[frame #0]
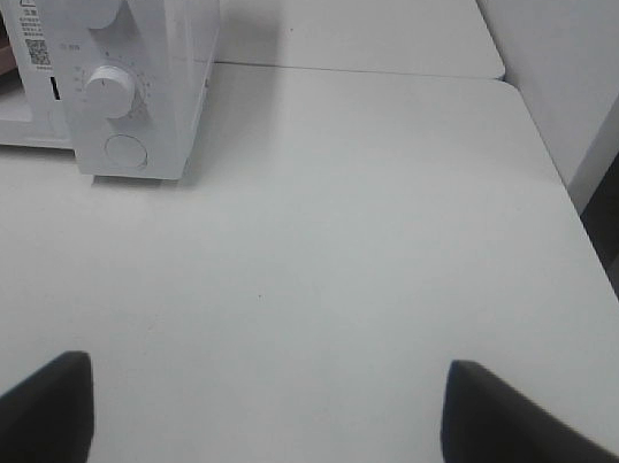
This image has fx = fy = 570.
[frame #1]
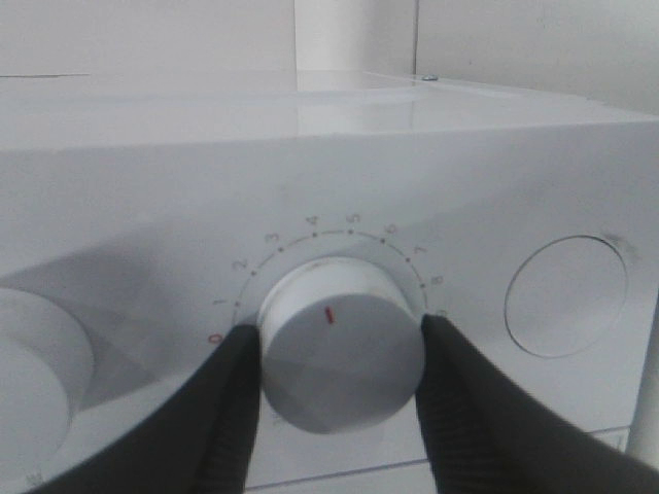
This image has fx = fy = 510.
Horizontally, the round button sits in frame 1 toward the right.
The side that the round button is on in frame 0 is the left.
